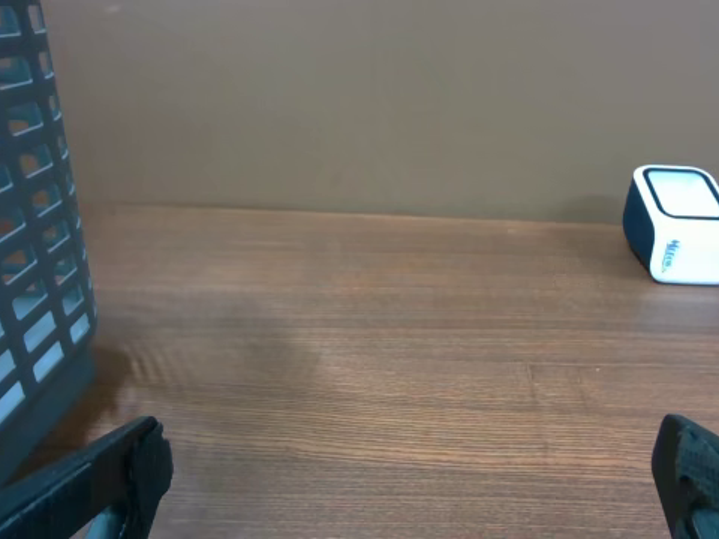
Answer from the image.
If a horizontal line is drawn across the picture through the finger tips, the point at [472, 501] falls below it.
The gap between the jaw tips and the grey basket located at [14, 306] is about 0.271 m.
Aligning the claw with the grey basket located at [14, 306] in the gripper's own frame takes 0.215 m left and 0.059 m down.
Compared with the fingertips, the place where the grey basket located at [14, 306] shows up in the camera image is higher.
